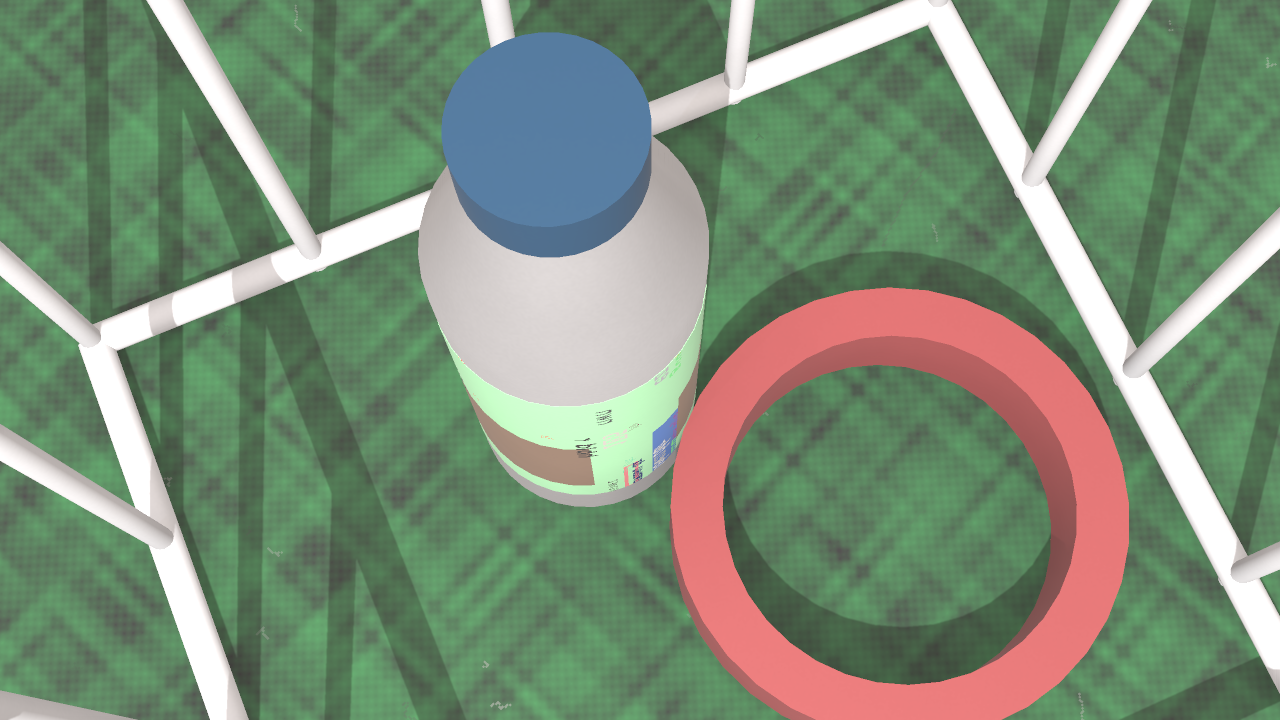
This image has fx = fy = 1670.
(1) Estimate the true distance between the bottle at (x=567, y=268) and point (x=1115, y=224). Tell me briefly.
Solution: About 19.5 centimeters.
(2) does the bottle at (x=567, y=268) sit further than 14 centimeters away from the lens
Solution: yes
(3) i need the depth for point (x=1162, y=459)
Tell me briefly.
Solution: Close to 37.8 centimeters.
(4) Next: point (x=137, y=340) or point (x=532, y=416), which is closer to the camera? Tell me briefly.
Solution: Closer: point (x=532, y=416)
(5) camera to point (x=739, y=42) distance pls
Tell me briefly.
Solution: I'd estimate 37.8 centimeters.
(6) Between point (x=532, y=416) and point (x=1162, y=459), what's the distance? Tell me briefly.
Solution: Just about 15.8 centimeters.
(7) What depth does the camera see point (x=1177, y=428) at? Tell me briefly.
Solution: The depth is 37.9 centimeters.
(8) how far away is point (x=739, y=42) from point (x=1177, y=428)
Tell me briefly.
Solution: approx 13.3 centimeters
